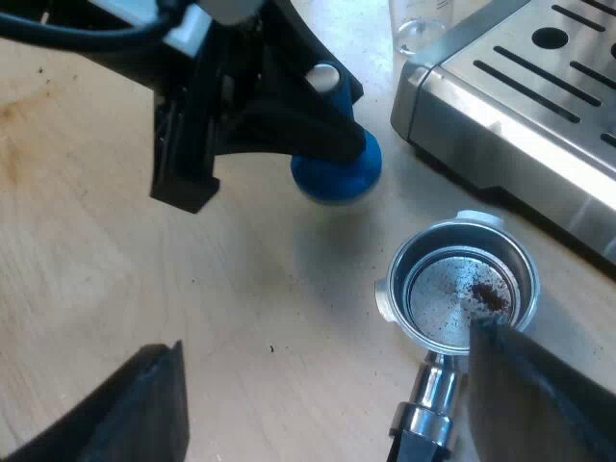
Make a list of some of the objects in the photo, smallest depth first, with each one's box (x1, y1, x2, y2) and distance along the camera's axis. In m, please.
- coffee grounds: [471, 282, 508, 312], 0.249 m
- metal portafilter: [375, 211, 539, 462], 0.254 m
- stainless steel espresso machine: [391, 0, 616, 263], 0.296 m
- clear glass cup: [389, 0, 453, 56], 0.385 m

